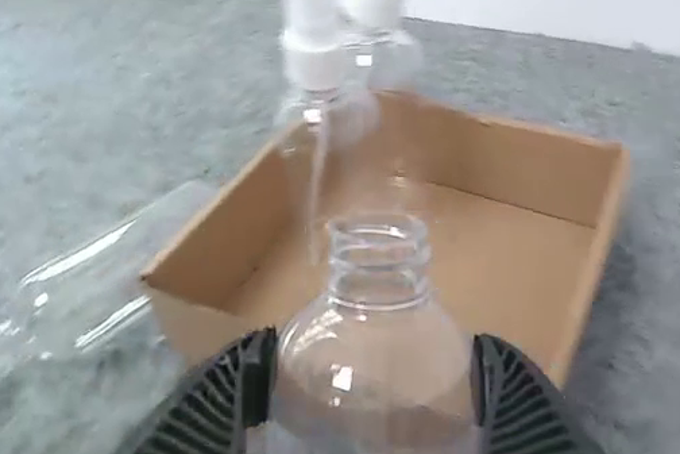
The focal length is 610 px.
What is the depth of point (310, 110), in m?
0.227
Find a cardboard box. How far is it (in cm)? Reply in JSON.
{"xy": [520, 199], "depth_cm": 31.7}
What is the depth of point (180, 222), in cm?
32.5
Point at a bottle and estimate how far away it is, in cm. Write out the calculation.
Position in the image: (373, 426)
Opposite edges: (275, 380), (470, 380)
Size in the image = 470 - 275 = 195 px
True size ≈ 3.7 cm
Depth = focal length × true size / size in the image = 610 × 3.7 / 195 = 11.6 cm
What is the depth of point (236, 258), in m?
0.278
